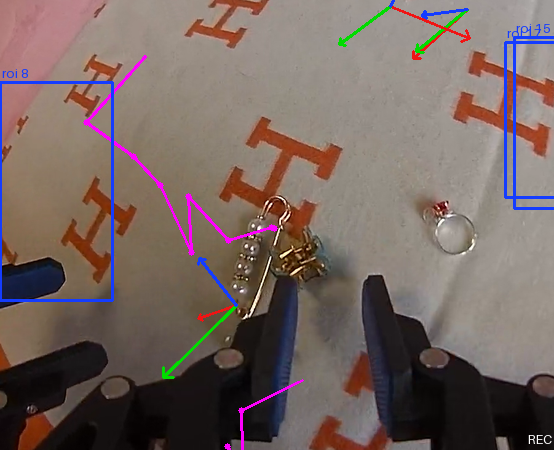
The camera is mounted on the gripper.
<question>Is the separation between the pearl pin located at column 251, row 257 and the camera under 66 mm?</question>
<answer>no</answer>
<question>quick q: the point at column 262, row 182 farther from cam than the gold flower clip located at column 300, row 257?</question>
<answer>yes</answer>
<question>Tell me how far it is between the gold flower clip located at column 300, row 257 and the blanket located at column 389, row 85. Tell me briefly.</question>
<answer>About 91 mm.</answer>
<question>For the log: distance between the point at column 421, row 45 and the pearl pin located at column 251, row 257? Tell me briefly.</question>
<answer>Roughly 132 mm in a straight line.</answer>
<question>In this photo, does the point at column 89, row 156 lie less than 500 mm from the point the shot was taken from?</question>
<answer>yes</answer>
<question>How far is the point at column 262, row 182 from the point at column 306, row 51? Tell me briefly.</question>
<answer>Roughly 77 mm.</answer>
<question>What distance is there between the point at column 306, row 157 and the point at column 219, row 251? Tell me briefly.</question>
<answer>The distance is about 57 mm.</answer>
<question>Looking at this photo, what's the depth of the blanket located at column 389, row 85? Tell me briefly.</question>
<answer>It's 162 mm away.</answer>
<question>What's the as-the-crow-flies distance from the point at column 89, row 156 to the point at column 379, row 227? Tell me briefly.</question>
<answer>I'd say 178 mm.</answer>
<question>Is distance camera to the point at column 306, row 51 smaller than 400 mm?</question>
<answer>yes</answer>
